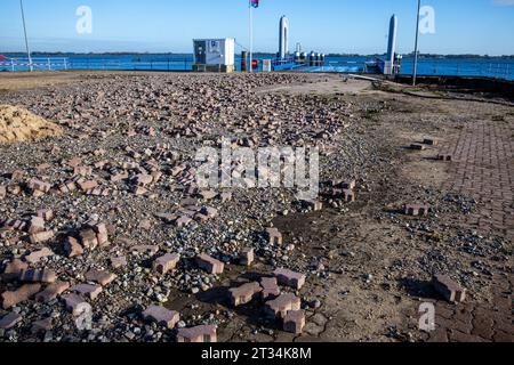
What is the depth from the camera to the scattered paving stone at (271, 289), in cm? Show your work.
Opposite edges: (266, 276), (266, 300)
True span across the view ≈ 23.8 cm
Span in pixels = 300 - 276 = 24 px
Focal length ≈ 400 px
Depth = focal length × true span / span in pixels = 400 × 23.8 / 24 = 396.7 cm
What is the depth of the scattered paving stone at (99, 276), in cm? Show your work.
Opposite edges: (87, 272), (112, 281)
True span across the view ≈ 28.8 cm
Span in pixels = √((112 - 87)² + (281 - 272)²) = 27 px
Depth = focal length × true span / span in pixels = 400 × 28.8 / 27 = 426.7 cm
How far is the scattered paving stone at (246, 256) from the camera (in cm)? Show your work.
Opposite edges: (246, 247), (246, 265)
True span across the view ≈ 21.8 cm
Span in pixels = 265 - 247 = 18 px
Depth = focal length × true span / span in pixels = 400 × 21.8 / 18 = 484.4 cm
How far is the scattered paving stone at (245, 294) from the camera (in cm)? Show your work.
Opposite edges: (230, 298), (262, 288)
True span across the view ≈ 33.3 cm
Span in pixels = √((262 - 230)² + (298 - 288)²) = 34 px
Depth = focal length × true span / span in pixels = 400 × 33.3 / 34 = 391.8 cm
